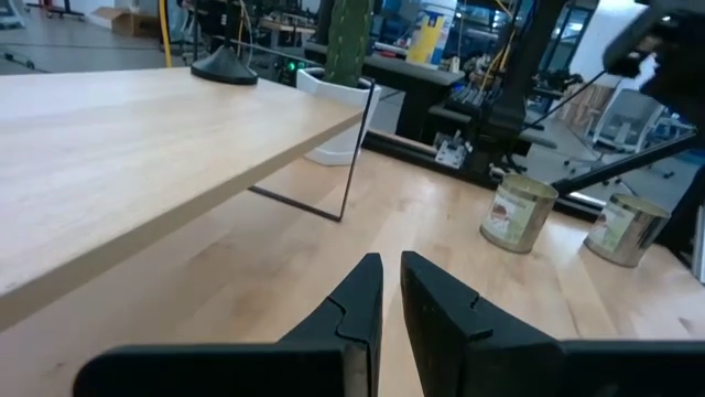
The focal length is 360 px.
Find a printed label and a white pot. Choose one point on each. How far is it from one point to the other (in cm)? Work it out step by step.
Printed label: pixel (505, 222), depth: about 48.5 cm
White pot: pixel (334, 153), depth: about 61.9 cm
Offset across the image: about 26.5 cm
Depth offset = 61.9 - 48.5 = 13.4 cm
Straight-line distance = sqrt(offset across the image^2 + depth offset^2) = sqrt(26.5^2 + 13.4^2) = 29.7 cm
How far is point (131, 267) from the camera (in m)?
0.312
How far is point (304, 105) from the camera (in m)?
0.351
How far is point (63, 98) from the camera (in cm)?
22.7
